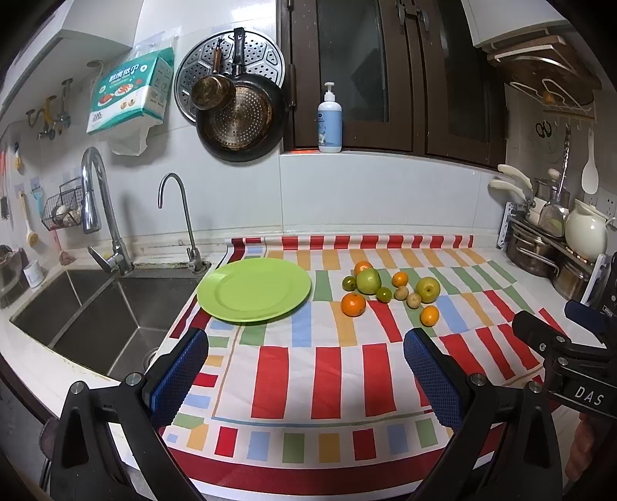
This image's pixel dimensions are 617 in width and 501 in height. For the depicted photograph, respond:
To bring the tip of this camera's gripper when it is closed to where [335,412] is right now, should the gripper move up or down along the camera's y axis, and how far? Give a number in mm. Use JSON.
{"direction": "down", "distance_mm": 140}

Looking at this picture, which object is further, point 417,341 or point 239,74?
point 239,74

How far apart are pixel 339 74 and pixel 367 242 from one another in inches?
19.03

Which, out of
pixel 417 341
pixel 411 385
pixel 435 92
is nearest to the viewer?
pixel 417 341

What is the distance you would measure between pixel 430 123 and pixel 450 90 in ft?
0.511

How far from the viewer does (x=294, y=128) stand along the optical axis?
1.859 feet

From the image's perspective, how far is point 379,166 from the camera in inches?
21.54

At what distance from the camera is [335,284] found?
0.477 meters

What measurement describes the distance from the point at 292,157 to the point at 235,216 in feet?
0.706

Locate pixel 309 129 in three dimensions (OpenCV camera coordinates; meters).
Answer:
(0.011, -0.355, 0.567)

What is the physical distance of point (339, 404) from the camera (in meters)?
0.243

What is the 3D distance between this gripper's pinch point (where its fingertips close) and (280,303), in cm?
28.4

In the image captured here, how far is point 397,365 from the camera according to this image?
0.945 feet

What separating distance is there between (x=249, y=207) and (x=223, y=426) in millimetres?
513

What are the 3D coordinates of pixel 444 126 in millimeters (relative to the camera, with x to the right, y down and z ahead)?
(416, -405, 537)

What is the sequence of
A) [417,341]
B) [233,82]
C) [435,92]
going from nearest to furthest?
[417,341], [233,82], [435,92]

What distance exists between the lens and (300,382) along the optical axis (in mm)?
275

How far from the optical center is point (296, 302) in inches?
15.67

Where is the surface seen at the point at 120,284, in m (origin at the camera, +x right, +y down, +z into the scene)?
(-0.564, 0.068, 0.559)

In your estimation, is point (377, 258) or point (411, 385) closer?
point (411, 385)

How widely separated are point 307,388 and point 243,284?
26.5 centimetres

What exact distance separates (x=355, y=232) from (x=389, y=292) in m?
0.247

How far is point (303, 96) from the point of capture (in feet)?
1.709

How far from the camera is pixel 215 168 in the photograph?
0.548m

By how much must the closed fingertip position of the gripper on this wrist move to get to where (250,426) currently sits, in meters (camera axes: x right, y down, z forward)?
(-0.063, 0.151, 0.086)

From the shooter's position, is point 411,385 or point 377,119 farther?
point 377,119

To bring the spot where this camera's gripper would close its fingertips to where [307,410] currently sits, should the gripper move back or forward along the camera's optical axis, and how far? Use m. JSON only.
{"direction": "forward", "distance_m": 0.107}
